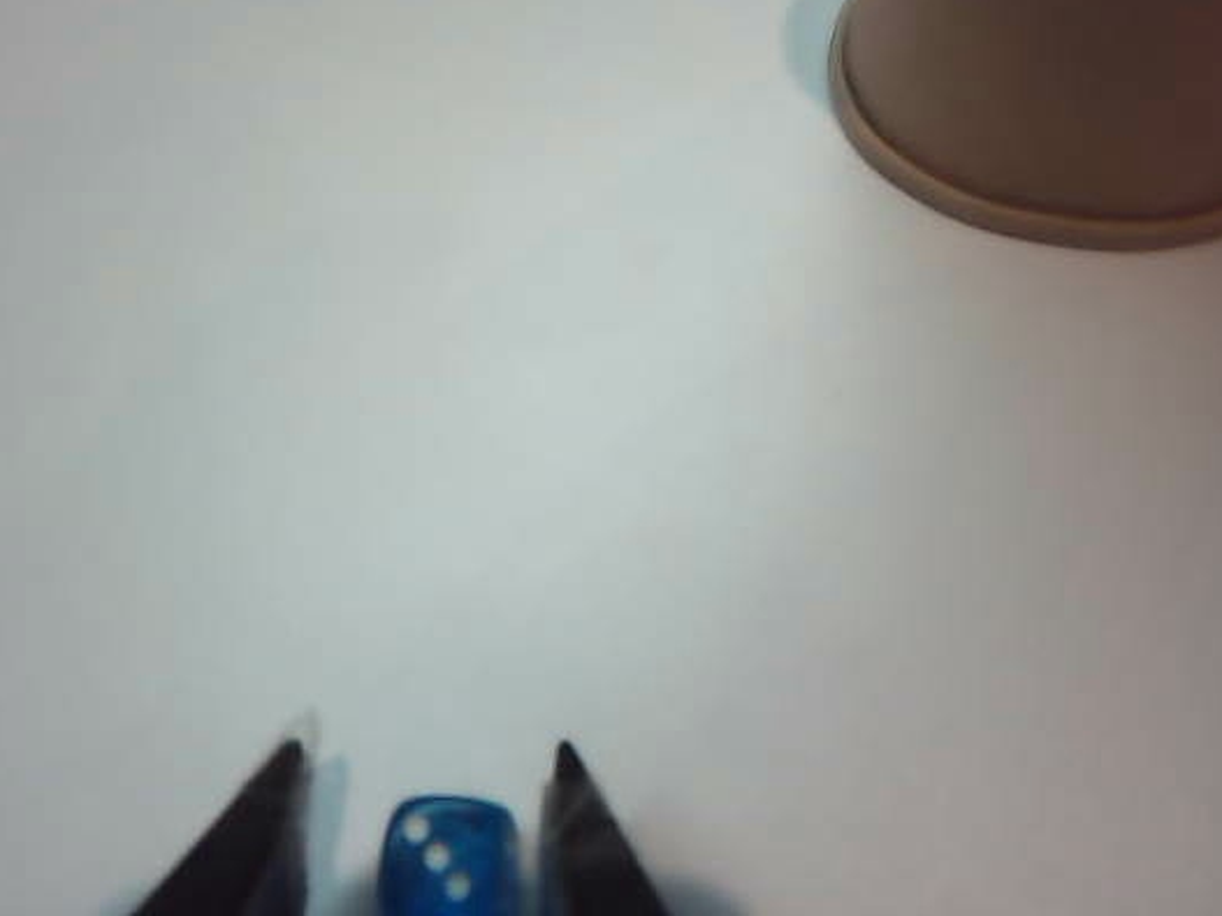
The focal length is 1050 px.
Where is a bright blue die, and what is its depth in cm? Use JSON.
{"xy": [448, 863], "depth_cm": 10.2}
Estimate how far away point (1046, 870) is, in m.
0.101
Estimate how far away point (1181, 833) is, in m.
0.100
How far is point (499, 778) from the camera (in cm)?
11.4
